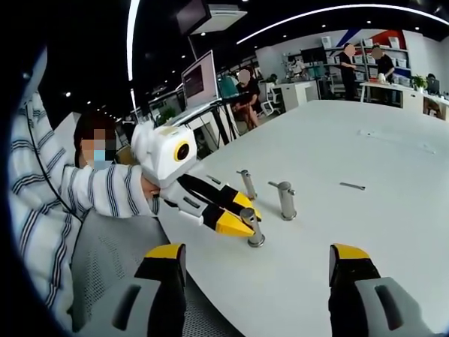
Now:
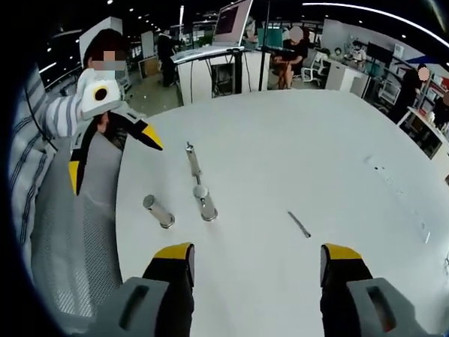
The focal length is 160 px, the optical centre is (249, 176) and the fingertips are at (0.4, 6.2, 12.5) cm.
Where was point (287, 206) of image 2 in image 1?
[335, 180]
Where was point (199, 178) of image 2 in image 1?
[256, 200]
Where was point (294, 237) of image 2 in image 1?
[355, 195]
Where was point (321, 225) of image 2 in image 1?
[365, 178]
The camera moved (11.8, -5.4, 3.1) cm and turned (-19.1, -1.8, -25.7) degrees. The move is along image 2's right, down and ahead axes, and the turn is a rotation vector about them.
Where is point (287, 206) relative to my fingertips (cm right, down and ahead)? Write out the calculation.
Same point in image 1: (335, 180)
Lens distortion: too large to triangulate
Depth ≈ 24.9 cm
Right of the camera ≈ 6.0 cm
Down from the camera ≈ 4.8 cm
Offset = (right, down, depth) − fingertips = (6.0, 4.8, 24.9) − (0.4, 6.2, 12.5) = (5.6, -1.4, 12.4) cm
Between the fingers? no
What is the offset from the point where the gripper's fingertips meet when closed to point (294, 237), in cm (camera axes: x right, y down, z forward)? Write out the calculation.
Same point in image 1: (355, 195)
Lens distortion: too large to triangulate
Depth ≈ 21.5 cm
Right of the camera ≈ 6.6 cm
Down from the camera ≈ 9.0 cm
Offset = (right, down, depth) − fingertips = (6.6, 9.0, 21.5) − (0.4, 6.2, 12.5) = (6.2, 2.8, 9.0) cm
Between the fingers? no
